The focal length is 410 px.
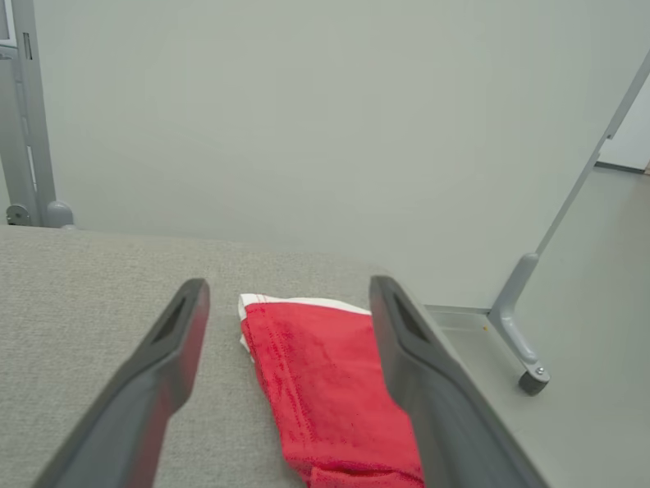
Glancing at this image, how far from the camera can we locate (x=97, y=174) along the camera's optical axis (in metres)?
0.60

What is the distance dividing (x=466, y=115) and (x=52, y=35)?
2.033ft

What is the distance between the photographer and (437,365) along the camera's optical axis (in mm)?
82

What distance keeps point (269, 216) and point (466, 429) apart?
2.125 ft

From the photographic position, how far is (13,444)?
0.610 feet

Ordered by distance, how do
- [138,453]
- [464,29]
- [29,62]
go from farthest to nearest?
[464,29]
[29,62]
[138,453]

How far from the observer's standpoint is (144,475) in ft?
0.21

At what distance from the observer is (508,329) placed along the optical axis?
0.96 meters

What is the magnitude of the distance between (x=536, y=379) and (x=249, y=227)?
64.5cm

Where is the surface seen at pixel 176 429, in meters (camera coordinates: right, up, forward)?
(-0.086, -0.109, 0.223)

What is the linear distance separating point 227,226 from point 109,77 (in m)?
0.29

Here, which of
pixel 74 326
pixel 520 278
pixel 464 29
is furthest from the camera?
pixel 520 278

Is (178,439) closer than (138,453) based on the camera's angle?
No

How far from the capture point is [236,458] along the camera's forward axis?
8.69 inches

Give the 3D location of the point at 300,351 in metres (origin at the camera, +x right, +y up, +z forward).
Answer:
(-0.016, -0.070, 0.262)

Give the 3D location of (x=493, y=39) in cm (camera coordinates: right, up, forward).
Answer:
(24.3, 29.8, 62.2)

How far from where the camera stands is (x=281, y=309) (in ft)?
0.96

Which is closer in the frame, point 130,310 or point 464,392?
point 464,392

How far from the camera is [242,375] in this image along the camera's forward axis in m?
0.27

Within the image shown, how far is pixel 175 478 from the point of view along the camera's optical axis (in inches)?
7.89

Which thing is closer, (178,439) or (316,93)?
(178,439)

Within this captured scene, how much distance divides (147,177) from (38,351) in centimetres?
43.2

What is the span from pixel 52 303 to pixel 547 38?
0.73 m
